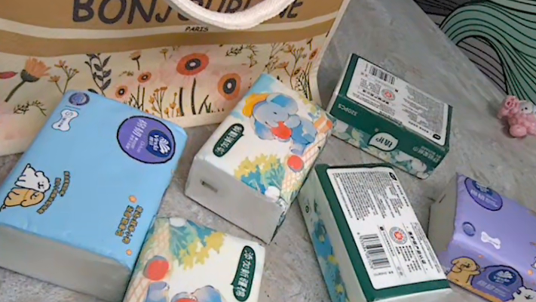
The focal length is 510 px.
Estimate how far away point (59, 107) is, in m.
0.389
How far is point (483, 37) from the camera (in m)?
0.891
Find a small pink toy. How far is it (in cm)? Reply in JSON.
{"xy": [522, 115], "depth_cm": 73.7}
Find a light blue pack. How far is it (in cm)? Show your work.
Pixel: (65, 222)
Endpoints: (41, 278), (116, 102)
Size in the image = √((116 - 41)² + (278 - 102)²) = 191 px
Actual size ≈ 13.9 cm
Distance from the camera = focal length × actual size / size in the image = 510 × 13.9 / 191 = 37.1 cm
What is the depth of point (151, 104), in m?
0.474
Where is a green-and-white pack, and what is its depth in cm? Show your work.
Pixel: (392, 118)
Endpoints: (335, 90), (448, 145)
Size in the image = √((448 - 335)² + (145 - 90)²) = 126 px
Actual size ≈ 14.0 cm
Distance from the camera = focal length × actual size / size in the image = 510 × 14.0 / 126 = 56.7 cm
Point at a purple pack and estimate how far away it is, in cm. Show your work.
Pixel: (502, 251)
Endpoints: (477, 294), (523, 206)
Size in the image = √((523 - 477)² + (294 - 206)²) = 99 px
Actual size ≈ 10.3 cm
Distance from the camera = focal length × actual size / size in the image = 510 × 10.3 / 99 = 53.1 cm
